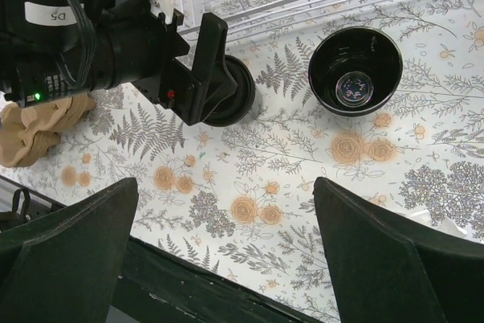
1. What depth does the camera see the cup at (356, 64) at (cm)? Just the number.
37.0
2. left or right to line up w/ the cup at (356, 64)?
right
